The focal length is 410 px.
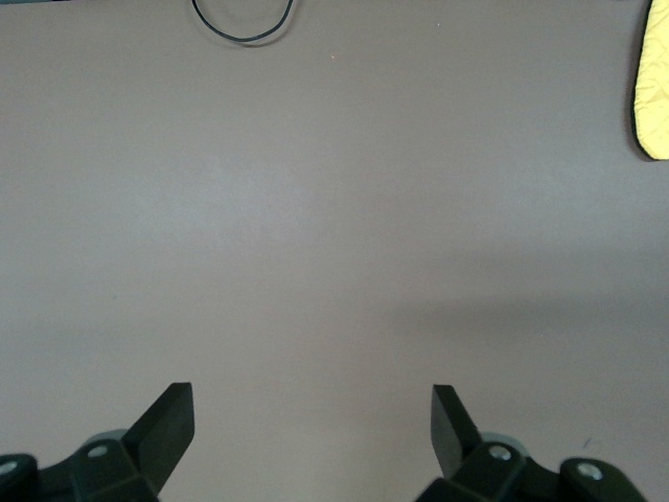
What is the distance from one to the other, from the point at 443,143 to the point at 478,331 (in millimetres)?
278

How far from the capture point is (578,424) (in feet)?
1.97

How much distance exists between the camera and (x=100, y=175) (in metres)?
0.61

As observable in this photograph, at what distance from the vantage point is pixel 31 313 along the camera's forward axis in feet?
2.07

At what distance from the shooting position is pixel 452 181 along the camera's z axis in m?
0.58

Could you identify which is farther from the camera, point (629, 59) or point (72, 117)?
point (72, 117)

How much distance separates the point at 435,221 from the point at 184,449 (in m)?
0.50

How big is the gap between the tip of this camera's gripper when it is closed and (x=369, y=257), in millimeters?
440

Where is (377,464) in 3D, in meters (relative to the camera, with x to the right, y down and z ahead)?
(0.062, 0.322, 0.620)

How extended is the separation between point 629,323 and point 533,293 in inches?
5.77

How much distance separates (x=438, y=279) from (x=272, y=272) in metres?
0.25

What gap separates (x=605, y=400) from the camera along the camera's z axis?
595mm

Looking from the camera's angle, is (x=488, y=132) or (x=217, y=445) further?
(x=217, y=445)

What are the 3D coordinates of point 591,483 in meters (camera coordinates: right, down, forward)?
(0.057, 0.052, 0.091)

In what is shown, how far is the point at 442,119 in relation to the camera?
577 millimetres

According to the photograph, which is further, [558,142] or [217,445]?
[217,445]

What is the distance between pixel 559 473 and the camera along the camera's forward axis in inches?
3.94

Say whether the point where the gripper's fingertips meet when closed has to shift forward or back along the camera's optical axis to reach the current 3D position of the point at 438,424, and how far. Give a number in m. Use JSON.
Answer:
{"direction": "back", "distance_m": 0.023}

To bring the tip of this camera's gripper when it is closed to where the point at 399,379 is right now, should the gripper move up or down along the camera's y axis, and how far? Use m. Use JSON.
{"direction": "down", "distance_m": 0.123}

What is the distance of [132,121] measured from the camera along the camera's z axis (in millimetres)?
601

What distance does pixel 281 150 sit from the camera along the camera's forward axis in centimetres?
59.2

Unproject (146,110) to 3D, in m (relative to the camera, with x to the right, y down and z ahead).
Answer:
(-0.284, -0.216, 0.598)

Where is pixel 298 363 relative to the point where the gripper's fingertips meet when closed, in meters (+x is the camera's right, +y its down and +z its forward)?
(-0.049, 0.101, 0.450)

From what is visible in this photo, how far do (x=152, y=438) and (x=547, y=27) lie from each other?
0.68 metres

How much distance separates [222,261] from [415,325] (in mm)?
304
